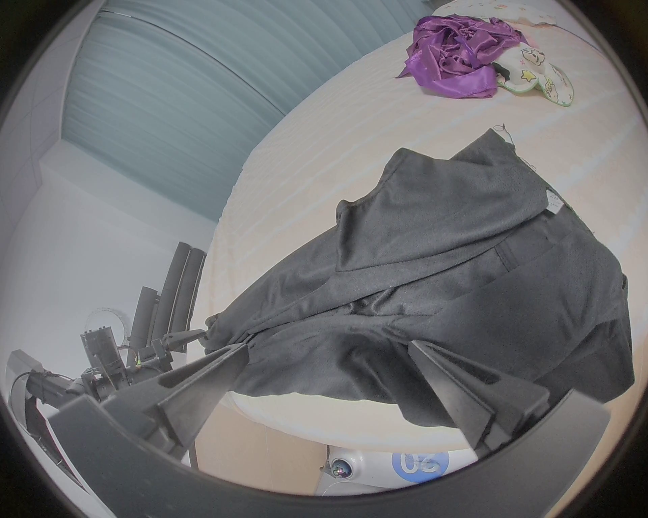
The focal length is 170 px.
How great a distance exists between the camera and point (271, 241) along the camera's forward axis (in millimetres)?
328

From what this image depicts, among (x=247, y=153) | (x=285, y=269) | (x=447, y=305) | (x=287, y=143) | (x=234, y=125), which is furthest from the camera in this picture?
(x=247, y=153)

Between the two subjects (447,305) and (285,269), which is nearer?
(447,305)

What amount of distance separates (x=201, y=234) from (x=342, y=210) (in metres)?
2.341

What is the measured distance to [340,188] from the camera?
0.254 meters

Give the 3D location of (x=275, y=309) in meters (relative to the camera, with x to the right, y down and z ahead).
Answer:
(-0.062, 0.065, 0.218)

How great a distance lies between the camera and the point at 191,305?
1.549m

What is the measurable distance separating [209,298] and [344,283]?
489 mm

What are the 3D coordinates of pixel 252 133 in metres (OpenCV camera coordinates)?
(-0.626, -1.111, 1.268)

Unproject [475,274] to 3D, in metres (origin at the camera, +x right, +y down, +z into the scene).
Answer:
(0.106, 0.011, 0.098)

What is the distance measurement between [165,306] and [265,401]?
1926 millimetres

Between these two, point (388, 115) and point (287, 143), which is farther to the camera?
point (287, 143)

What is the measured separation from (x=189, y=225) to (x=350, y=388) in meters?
2.436

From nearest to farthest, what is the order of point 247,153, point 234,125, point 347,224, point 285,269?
1. point 347,224
2. point 285,269
3. point 234,125
4. point 247,153

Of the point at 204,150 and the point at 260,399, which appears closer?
the point at 260,399

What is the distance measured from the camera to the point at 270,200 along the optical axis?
41.5cm

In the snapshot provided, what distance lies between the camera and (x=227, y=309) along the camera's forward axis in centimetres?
30.6

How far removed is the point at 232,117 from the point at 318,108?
3.699 ft

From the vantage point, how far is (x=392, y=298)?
134 mm

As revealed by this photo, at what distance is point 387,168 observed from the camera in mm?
188

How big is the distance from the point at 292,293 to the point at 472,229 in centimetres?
19.4

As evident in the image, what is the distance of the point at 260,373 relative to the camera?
19.7 centimetres

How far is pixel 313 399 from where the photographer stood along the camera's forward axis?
0.153 meters
